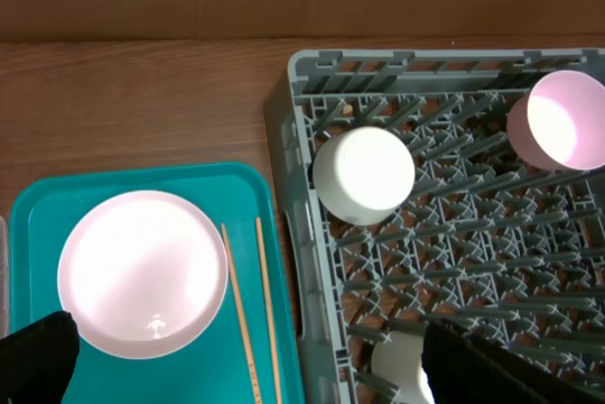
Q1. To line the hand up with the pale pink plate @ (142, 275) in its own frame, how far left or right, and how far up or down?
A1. Shift 12.8 cm left and 19.1 cm down.

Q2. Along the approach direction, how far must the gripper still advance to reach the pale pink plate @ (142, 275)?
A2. Something like 27.4 cm.

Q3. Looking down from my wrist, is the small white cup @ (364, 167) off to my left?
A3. no

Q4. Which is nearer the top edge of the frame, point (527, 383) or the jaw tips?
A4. The jaw tips are nearer the top of the frame than point (527, 383).

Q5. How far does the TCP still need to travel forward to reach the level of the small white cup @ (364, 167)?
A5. 30.5 cm.

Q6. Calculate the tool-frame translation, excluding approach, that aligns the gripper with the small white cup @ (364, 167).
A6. It's 12.3 cm right and 6.9 cm down in the gripper's frame.

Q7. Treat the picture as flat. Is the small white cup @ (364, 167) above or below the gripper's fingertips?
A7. In the picture, the small white cup @ (364, 167) is above the gripper's fingertips.

